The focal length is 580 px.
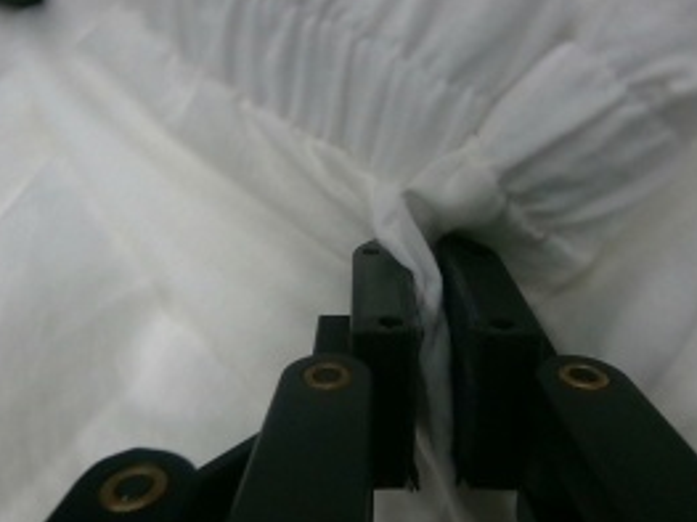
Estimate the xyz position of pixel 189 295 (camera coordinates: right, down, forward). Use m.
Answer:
(-0.035, 0.008, 0.128)

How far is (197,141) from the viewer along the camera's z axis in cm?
14.5

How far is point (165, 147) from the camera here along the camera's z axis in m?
0.148

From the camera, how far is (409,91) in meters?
0.116

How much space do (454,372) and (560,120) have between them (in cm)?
4.5

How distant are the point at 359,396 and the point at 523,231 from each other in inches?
2.04

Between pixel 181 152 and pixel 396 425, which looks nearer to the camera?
pixel 396 425

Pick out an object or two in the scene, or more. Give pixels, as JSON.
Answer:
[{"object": "gathered band", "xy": [359, 64]}]

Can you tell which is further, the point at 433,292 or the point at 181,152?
the point at 181,152

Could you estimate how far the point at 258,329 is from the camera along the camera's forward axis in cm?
12.2

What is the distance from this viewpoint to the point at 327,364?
71mm

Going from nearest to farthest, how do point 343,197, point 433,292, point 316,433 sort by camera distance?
point 316,433
point 433,292
point 343,197

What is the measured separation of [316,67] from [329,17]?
0.011 m

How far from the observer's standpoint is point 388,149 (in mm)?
124

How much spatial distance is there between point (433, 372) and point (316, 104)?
7.2cm

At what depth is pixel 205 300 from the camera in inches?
4.99

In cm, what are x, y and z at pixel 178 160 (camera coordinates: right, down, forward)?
(-4.3, -2.5, 14.6)

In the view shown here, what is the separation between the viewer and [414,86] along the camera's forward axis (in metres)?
0.114
